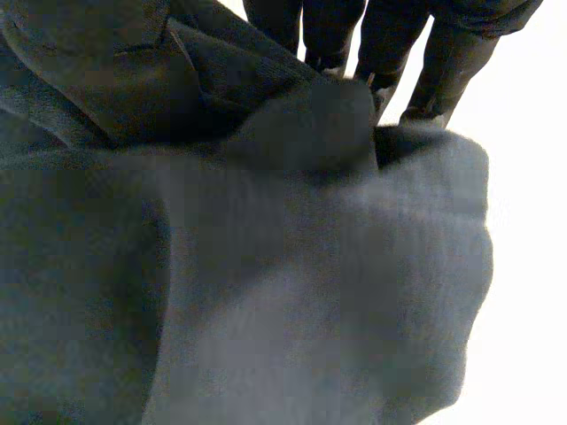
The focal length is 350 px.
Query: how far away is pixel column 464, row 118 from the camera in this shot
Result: 24.7 inches.
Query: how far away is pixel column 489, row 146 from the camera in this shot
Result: 23.9 inches.
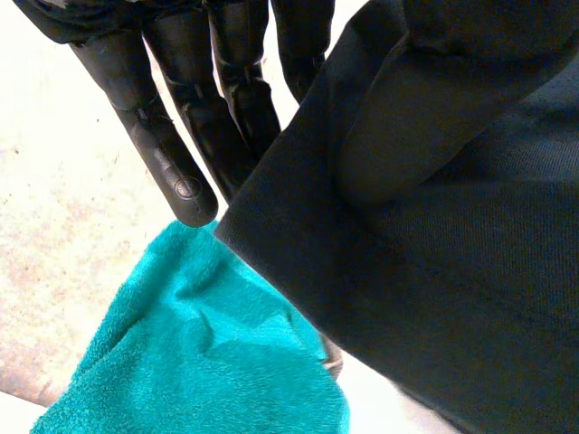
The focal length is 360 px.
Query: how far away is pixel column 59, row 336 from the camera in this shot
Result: 22.8 inches.
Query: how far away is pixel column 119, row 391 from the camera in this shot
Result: 10.8 inches.
